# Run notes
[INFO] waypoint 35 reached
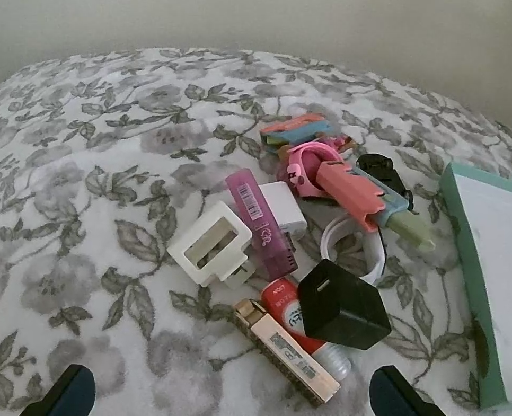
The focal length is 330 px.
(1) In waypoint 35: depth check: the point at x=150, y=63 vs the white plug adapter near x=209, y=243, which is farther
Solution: the point at x=150, y=63
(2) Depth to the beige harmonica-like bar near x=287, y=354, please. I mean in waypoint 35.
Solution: roughly 177 mm
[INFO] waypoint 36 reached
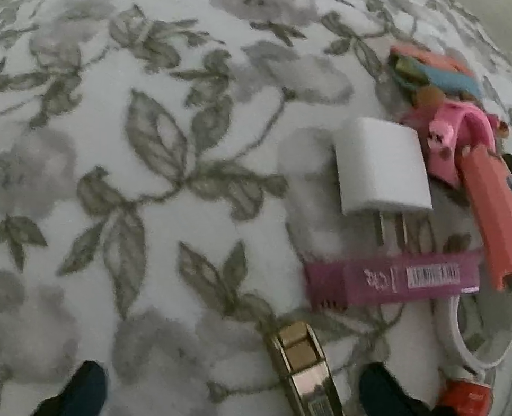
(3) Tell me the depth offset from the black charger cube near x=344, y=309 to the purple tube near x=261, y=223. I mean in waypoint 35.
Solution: roughly 56 mm
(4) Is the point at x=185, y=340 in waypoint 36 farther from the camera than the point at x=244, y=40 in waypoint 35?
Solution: no
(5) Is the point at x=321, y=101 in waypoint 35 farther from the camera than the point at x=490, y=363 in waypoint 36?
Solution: yes
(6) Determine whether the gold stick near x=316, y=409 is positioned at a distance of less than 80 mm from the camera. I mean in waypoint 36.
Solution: no
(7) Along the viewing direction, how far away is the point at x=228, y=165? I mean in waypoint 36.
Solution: roughly 152 mm
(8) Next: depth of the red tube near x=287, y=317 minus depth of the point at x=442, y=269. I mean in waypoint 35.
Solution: roughly -50 mm
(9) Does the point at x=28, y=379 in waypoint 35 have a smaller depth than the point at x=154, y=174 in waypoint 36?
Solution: no
